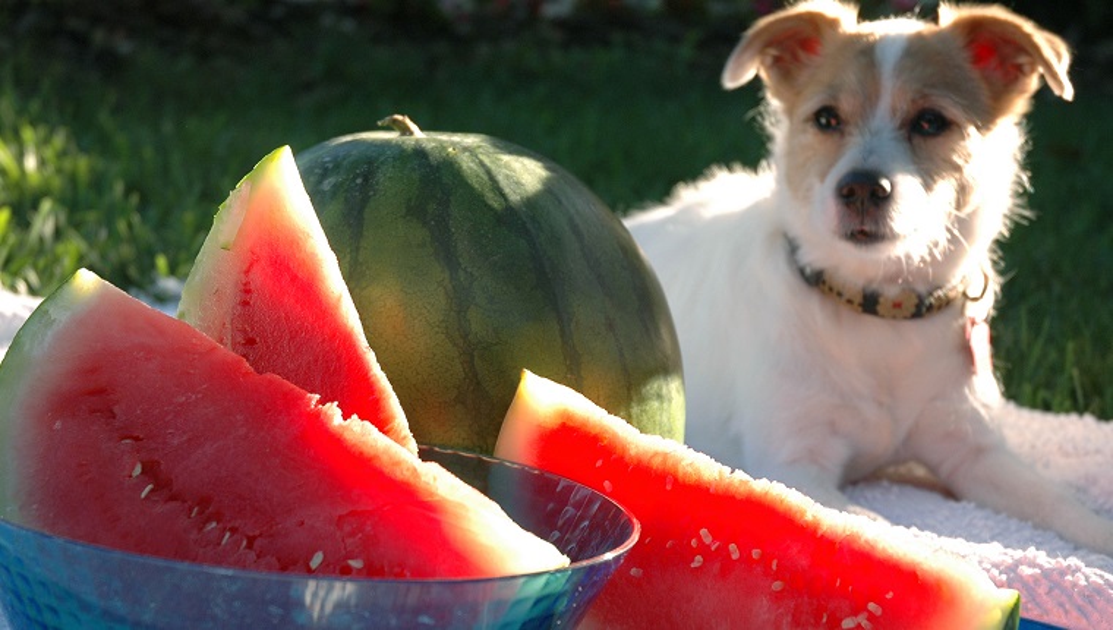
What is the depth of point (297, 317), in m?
0.652
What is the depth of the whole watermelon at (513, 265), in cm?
74.6
